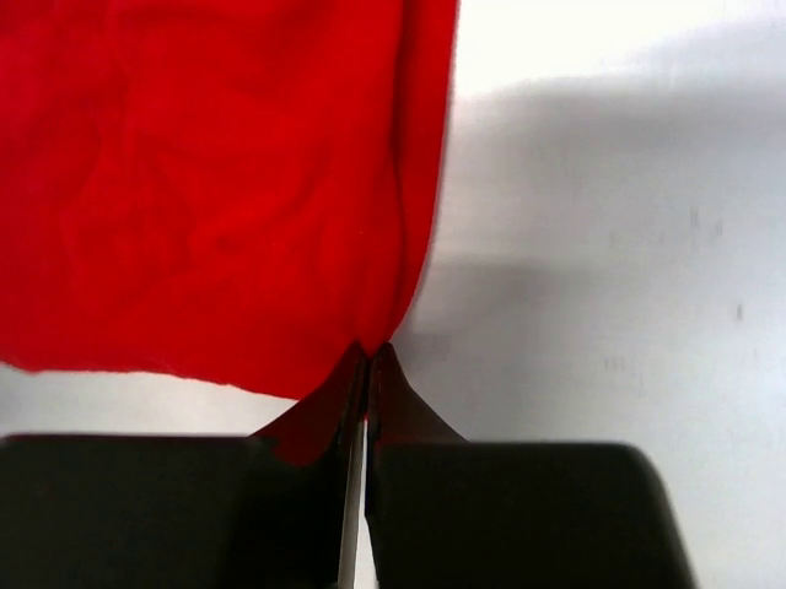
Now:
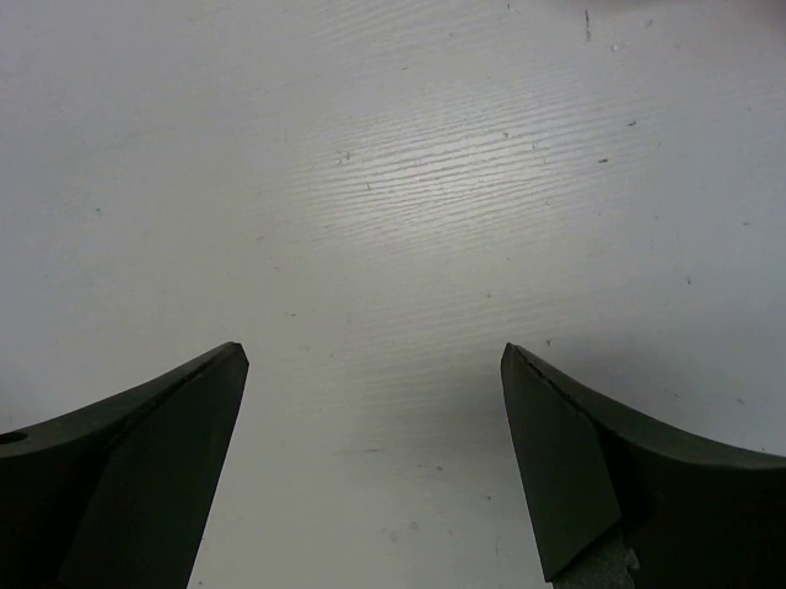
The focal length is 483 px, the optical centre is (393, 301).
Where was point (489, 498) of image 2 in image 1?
out of view
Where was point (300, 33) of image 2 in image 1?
out of view
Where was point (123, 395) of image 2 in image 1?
on the gripper
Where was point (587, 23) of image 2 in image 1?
out of view
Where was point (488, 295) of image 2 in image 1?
out of view
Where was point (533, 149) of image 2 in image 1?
out of view
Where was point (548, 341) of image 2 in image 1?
out of view
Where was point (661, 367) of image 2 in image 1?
out of view
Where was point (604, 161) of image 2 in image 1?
out of view
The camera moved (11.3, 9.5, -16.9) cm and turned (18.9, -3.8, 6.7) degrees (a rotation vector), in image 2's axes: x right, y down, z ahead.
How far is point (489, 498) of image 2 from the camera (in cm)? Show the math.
Same point in image 1: out of view, so can't triangulate
Estimated depth ≈ 28.0 cm
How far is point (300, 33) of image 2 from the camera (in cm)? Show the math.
Same point in image 1: out of view, so can't triangulate
Estimated depth ≈ 28.2 cm
